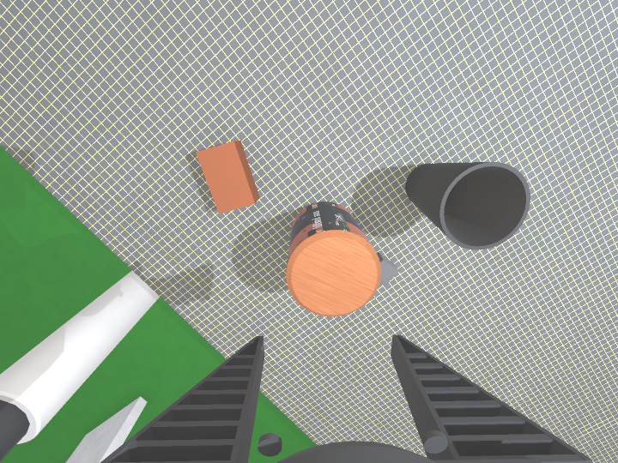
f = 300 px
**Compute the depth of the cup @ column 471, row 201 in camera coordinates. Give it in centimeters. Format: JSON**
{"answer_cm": 27.6}

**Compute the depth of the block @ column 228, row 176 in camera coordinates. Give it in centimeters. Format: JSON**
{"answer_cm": 28.0}

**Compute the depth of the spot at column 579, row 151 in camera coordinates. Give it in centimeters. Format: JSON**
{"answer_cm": 31.2}

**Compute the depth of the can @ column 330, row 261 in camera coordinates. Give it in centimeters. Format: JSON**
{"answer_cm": 22.4}

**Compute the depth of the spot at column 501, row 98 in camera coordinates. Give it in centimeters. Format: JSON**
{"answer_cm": 29.5}

